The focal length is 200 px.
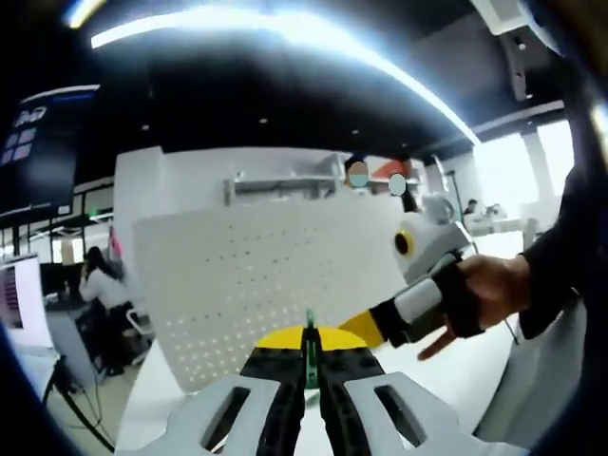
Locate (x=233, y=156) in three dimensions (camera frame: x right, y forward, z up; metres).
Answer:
(-1.112, 2.740, 1.136)

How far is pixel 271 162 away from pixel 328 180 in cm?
94.1

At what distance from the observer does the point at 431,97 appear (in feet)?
6.28

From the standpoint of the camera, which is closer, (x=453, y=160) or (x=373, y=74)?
(x=373, y=74)

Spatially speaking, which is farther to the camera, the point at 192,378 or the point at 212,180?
the point at 212,180

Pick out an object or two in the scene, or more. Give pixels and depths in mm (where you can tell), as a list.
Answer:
- white perforated mounting plate [266, 271]: 378 mm
- seated person [103, 280]

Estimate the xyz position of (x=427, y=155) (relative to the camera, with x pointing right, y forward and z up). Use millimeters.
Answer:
(3257, 4459, 2067)

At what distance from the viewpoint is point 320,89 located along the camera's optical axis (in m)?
2.04

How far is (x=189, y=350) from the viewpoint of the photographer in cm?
28.4

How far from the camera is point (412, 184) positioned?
13.611 feet

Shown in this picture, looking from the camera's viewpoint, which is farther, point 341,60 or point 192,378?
point 341,60

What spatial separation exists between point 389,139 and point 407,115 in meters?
0.73

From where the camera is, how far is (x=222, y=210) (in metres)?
0.35

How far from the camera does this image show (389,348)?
389 mm

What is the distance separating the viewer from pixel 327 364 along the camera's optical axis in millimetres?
67

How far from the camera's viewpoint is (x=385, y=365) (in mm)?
331

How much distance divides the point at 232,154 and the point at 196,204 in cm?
93.1

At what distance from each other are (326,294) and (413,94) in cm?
328.6
